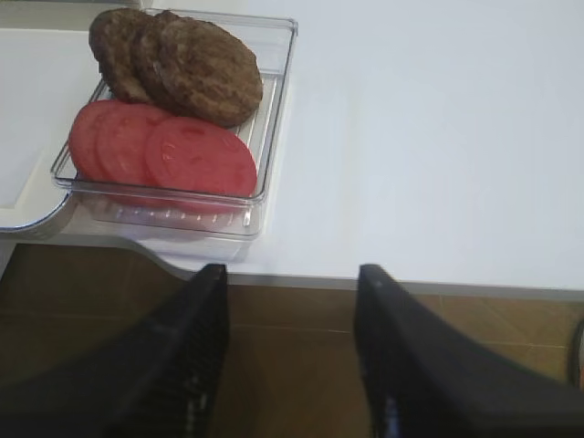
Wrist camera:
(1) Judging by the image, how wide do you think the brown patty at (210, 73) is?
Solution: Roughly 8.7 cm
